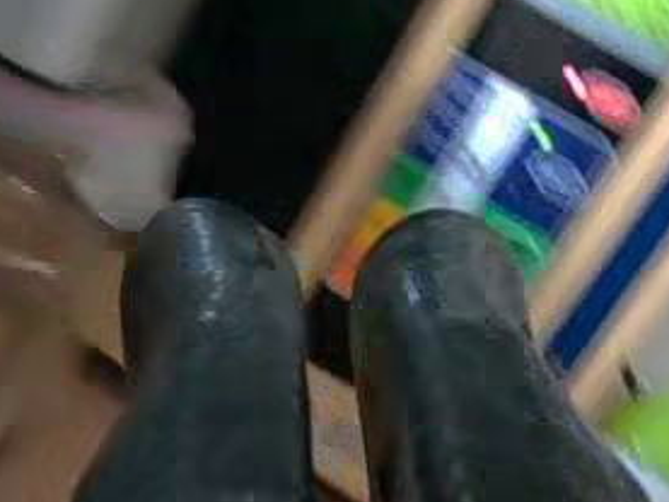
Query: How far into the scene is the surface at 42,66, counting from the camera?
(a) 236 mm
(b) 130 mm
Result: a
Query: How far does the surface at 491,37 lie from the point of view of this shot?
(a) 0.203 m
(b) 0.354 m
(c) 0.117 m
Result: b
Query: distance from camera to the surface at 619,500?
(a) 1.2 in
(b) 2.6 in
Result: b
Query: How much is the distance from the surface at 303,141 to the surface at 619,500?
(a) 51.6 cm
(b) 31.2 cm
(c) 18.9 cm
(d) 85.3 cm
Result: b
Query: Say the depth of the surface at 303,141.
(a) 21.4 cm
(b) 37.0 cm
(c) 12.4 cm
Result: b
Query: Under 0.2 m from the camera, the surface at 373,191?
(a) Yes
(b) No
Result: b
